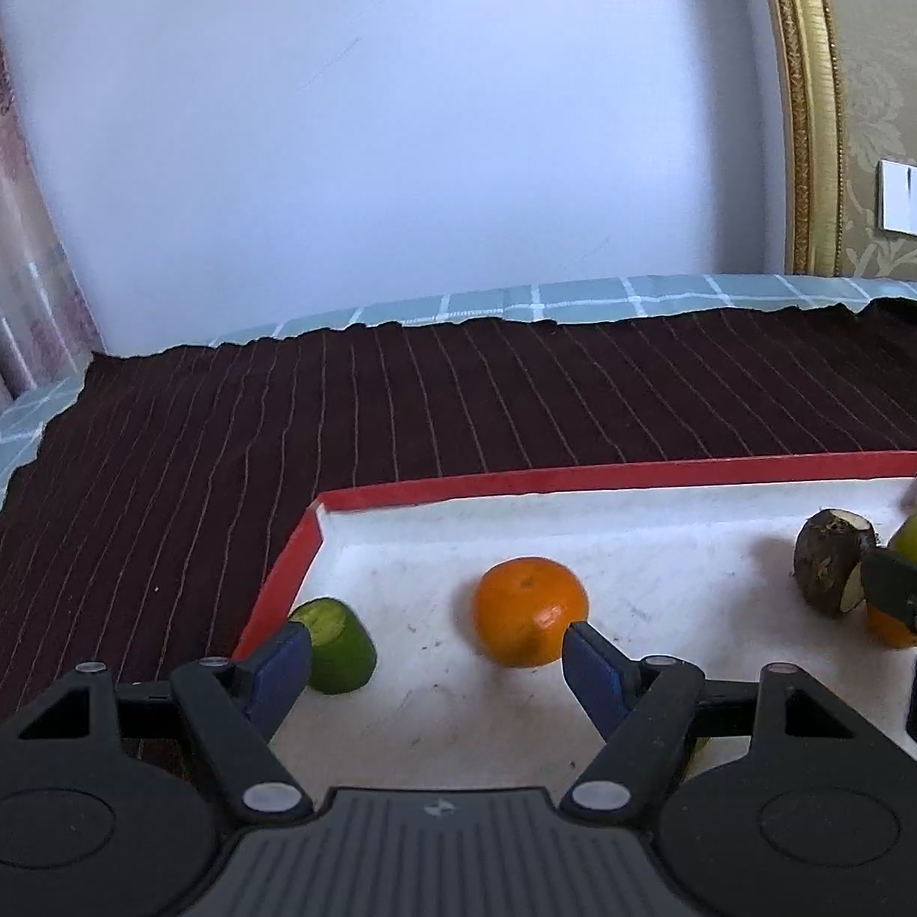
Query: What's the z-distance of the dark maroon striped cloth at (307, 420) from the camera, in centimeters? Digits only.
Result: 38.8
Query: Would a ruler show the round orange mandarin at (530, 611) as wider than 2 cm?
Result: yes
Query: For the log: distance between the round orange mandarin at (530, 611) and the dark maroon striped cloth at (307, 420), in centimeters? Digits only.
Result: 25.0
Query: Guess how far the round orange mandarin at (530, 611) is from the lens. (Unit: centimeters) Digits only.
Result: 19.4
